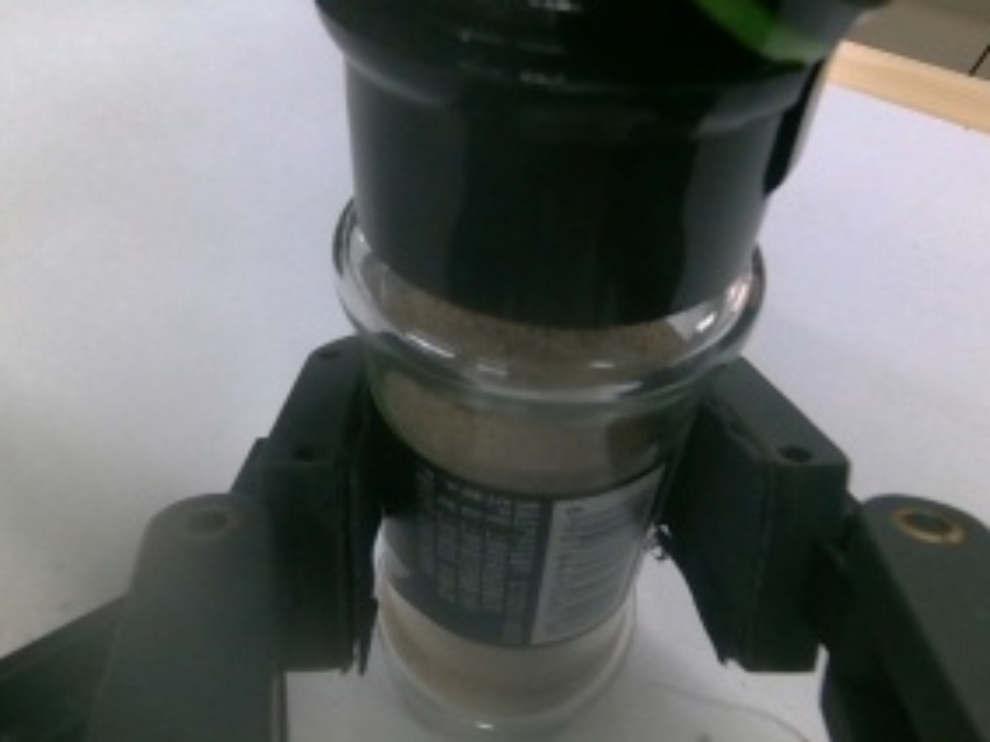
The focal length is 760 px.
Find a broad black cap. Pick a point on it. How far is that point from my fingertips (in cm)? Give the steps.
Where the fingertips would meet: at (509, 408), depth ≈ 11.2 cm
Broad black cap: at (578, 127), depth ≈ 4.3 cm
Ahead = object depth - fingertip depth = 4.3 - 11.2 = -6.9 cm
Right of the fingertips ≈ -0.2 cm
Down from the fingertips ≈ -2.1 cm
Total distance = sqrt(ahead^2 + right^2 + down^2) = sqrt((-6.9)^2 + (-0.2)^2 + (-2.1)^2) = 7.2 cm
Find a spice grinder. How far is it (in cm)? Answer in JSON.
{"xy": [582, 61], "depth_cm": 4.2}
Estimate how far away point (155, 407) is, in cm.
16.3
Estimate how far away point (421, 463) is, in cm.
6.9
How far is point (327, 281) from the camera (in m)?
0.19
